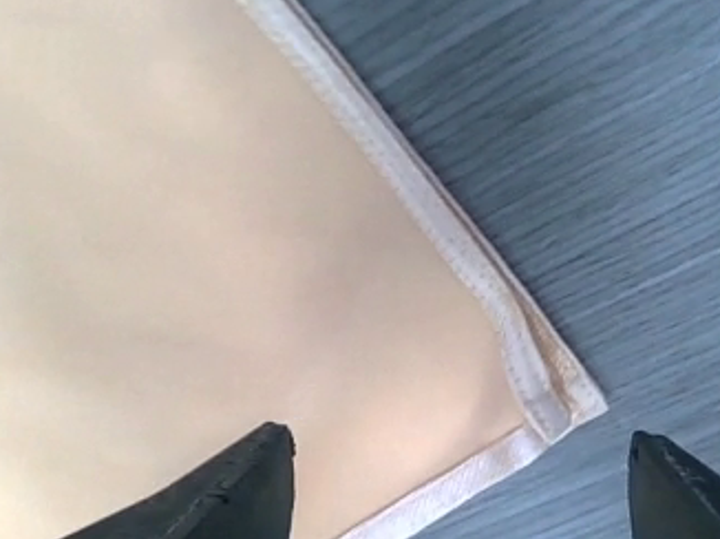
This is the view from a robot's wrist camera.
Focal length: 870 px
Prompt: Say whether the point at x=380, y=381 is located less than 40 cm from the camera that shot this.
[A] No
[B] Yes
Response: [B] Yes

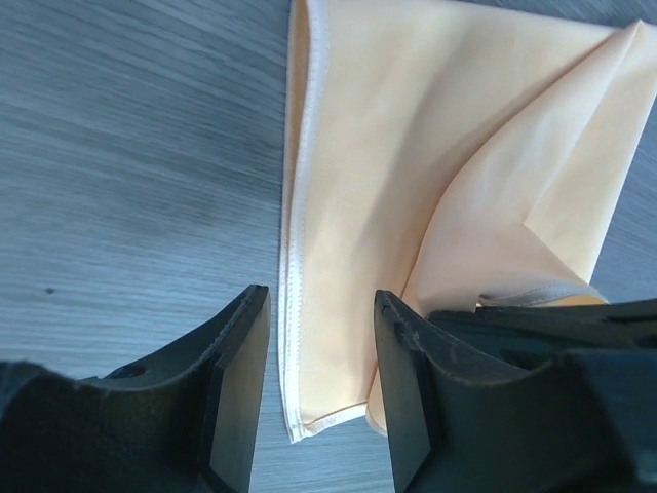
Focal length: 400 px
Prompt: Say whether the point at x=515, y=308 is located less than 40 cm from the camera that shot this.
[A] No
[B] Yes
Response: [B] Yes

